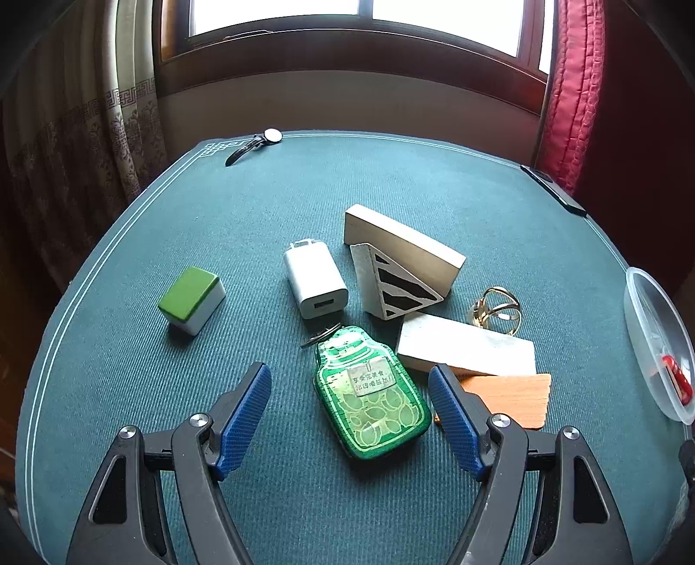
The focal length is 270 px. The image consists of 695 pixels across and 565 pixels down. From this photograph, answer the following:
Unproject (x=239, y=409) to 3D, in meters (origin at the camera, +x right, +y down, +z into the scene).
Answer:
(-0.037, 0.039, 0.079)

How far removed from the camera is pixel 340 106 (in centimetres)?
51.5

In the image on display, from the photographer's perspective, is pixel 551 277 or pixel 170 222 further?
pixel 170 222

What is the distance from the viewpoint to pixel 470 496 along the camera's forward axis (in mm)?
96

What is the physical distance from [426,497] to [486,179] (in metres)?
0.394

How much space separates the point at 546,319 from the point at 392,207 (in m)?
0.174

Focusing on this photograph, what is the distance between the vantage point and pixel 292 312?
0.163 metres

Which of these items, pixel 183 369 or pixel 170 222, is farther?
pixel 170 222

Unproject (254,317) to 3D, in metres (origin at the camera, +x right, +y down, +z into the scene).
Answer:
(-0.058, 0.014, 0.159)

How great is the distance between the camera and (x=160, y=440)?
6.2 cm

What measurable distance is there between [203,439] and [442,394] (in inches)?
3.42

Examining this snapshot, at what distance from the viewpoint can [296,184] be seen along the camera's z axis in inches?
10.66

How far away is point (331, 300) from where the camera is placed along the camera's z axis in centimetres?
15.4

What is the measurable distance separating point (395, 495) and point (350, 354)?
0.074 m

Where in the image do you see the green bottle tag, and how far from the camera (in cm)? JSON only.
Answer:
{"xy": [372, 398], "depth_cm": 11.3}

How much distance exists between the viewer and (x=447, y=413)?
0.089 m

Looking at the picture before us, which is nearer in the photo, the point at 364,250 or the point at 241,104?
the point at 364,250

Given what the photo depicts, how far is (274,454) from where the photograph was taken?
0.109 metres
